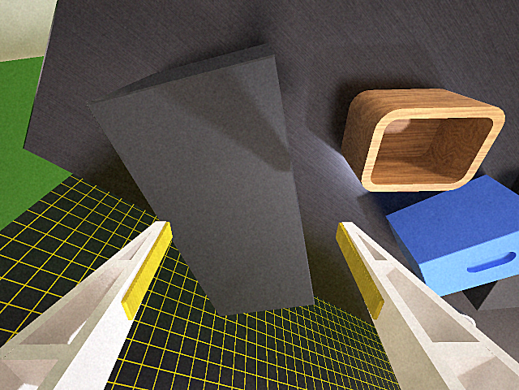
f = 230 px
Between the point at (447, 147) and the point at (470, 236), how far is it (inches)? ~3in
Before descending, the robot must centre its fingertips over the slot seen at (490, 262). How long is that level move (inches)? ~9in
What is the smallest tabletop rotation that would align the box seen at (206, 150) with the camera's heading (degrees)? ~12 deg
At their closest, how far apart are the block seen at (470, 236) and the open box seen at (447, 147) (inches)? ~2in
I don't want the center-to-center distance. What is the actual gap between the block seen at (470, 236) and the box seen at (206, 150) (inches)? ~4in
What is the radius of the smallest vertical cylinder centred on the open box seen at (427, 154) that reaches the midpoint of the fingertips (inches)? ~5in
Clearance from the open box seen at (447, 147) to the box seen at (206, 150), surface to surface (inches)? ~2in
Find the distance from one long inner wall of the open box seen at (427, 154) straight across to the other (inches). ~2in
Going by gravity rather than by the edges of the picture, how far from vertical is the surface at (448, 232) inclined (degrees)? ~0 deg
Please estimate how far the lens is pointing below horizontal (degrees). ~55 deg
